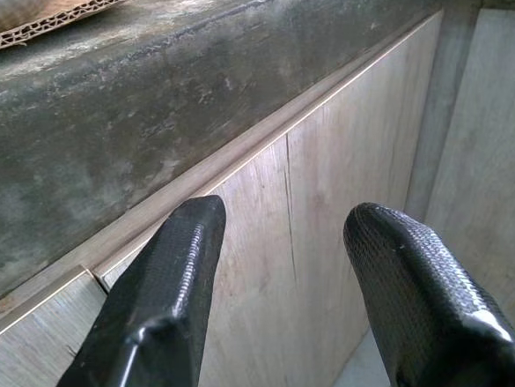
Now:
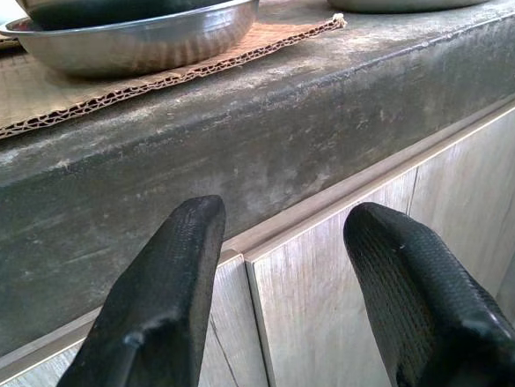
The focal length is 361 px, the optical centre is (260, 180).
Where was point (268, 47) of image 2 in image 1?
[61, 15]
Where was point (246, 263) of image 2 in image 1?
[98, 279]
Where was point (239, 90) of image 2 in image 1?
[19, 75]
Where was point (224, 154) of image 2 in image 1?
[11, 161]
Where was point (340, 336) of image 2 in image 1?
[243, 319]
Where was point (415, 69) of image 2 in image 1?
[257, 28]
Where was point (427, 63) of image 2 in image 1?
[269, 21]
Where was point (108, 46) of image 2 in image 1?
out of view
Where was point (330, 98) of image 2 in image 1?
[152, 72]
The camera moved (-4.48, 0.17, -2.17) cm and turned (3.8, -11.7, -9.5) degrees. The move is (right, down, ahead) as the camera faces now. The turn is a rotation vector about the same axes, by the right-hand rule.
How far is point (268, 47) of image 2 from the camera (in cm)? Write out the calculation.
Same point in image 1: (61, 15)
Lens distortion: small
With the camera's turn undone = (61, 15) rotated by (-3.8, 11.7, 9.5) degrees = (176, 33)
Shift in x = 176 − 268 = -92 px
Pixels from centre = 176 − 260 = -84 px
Depth = (focal length × move right − pixels from centre × move ahead) / shift = (361 × (-4.48) − (-84) × (-2.17)) / (-92) = (-1617.28 − 182.28) / (-92) = -1799.56 / (-92) = 19.6 cm
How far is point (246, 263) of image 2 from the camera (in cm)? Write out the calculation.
Same point in image 1: (98, 279)
Lens distortion: small
With the camera's turn undone = (98, 279) rotated by (-3.8, 11.7, 9.5) degrees = (163, 276)
Shift in x = 163 − 246 = -83 px
Pixels from centre = 163 − 260 = -97 px
Depth = (focal length × move right − pixels from centre × move ahead) / shift = (361 × (-4.48) − (-97) × (-2.17)) / (-83) = (-1617.28 − 210.49) / (-83) = -1827.77 / (-83) = 22.0 cm
